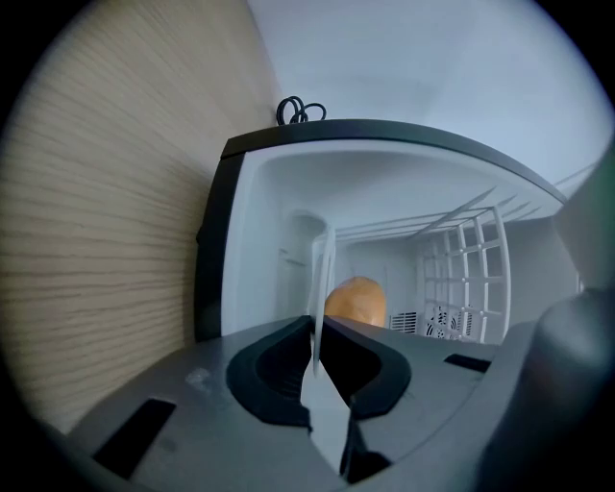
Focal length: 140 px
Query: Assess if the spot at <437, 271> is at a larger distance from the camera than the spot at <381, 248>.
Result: nope
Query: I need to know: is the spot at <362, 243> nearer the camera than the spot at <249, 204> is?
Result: nope
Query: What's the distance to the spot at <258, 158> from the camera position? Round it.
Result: approximately 7 centimetres
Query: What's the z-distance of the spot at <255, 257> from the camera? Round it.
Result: approximately 9 centimetres
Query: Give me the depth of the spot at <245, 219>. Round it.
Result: approximately 7 centimetres
